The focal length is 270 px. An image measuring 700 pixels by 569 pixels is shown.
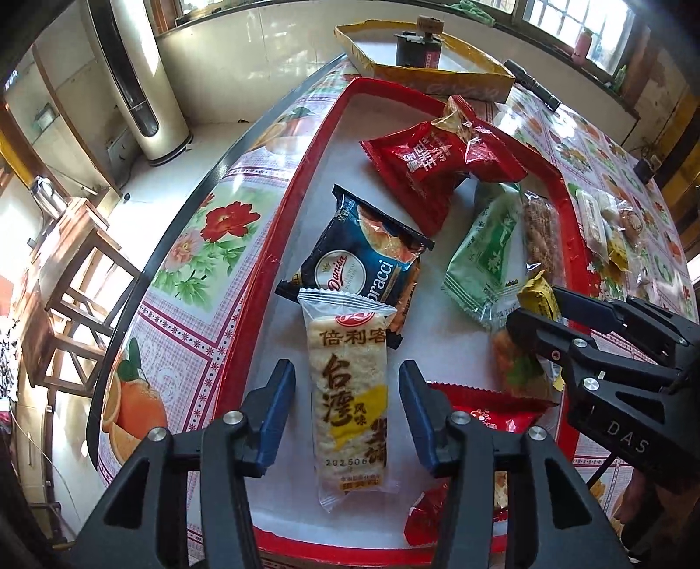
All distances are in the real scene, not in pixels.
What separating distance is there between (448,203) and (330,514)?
0.600ft

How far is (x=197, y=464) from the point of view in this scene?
6.1 cm

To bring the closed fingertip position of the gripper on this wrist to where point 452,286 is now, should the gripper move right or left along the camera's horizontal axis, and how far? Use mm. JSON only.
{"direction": "right", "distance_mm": 52}

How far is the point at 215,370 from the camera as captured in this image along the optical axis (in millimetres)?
121

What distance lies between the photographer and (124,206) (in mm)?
1169

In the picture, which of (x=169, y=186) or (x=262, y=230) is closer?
(x=262, y=230)

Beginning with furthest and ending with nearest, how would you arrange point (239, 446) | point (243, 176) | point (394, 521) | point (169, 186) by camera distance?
point (169, 186)
point (243, 176)
point (394, 521)
point (239, 446)

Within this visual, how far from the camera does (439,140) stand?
128mm

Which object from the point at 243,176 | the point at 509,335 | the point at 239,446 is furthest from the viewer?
the point at 243,176

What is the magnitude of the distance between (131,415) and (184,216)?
17.3 centimetres

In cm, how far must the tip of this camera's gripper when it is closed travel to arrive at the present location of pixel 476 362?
7.3

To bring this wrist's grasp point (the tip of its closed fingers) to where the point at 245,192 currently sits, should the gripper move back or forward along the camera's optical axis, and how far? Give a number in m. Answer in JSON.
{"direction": "forward", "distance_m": 0.033}

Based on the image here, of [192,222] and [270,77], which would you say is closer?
[192,222]

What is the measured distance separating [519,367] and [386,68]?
277 mm

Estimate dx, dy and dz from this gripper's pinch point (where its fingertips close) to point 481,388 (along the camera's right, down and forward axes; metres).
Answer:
(0.075, 0.017, 0.001)

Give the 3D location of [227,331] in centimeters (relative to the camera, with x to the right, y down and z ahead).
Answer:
(-6.1, 1.8, 12.8)

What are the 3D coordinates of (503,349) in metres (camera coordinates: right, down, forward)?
(0.086, 0.029, 0.128)

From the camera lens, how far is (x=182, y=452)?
0.06 m

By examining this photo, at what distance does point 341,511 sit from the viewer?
0.10 metres

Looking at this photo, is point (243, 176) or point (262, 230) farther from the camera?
point (243, 176)

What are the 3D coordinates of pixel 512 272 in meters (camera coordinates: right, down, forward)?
(0.108, -0.016, 0.152)

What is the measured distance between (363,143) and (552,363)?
0.17 meters

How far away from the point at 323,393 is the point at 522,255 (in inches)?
6.10

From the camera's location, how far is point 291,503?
104 millimetres

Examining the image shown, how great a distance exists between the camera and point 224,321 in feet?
0.42

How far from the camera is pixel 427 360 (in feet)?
0.44

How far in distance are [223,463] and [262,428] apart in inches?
0.76
